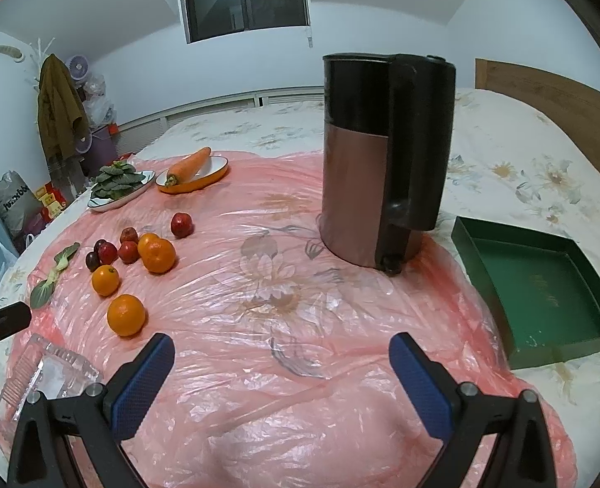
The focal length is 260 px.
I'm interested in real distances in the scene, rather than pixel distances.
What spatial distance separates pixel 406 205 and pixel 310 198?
223 millimetres

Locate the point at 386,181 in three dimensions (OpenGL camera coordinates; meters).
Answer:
(0.085, 0.062, -0.237)

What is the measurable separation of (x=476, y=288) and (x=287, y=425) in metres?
0.239

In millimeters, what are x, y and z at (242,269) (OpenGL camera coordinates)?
(-64, -28, -277)

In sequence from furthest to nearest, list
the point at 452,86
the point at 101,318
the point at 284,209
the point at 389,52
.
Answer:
the point at 389,52 → the point at 284,209 → the point at 101,318 → the point at 452,86

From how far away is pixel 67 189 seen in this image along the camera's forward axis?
1.294 m

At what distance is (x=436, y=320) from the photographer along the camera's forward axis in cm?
20.8

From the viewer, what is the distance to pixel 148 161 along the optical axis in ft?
2.095

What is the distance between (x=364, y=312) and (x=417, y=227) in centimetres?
9.1

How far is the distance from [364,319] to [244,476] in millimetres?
164

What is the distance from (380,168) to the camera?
231 mm

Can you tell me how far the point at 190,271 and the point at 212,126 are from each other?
0.944m

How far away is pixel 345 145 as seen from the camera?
0.240 m

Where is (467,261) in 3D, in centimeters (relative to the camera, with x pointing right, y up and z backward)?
(20.8, -1.8, -26.6)

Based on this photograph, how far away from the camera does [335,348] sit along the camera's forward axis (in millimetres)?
194

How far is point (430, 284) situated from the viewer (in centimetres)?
25.1

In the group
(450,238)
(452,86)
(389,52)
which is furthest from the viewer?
(389,52)

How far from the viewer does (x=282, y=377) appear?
0.561ft

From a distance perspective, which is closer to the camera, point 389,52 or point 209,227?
point 209,227

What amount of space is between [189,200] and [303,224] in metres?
0.218

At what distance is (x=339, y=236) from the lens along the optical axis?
1.007 feet

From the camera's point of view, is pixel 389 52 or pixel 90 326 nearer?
pixel 90 326

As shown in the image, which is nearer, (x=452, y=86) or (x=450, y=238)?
(x=452, y=86)
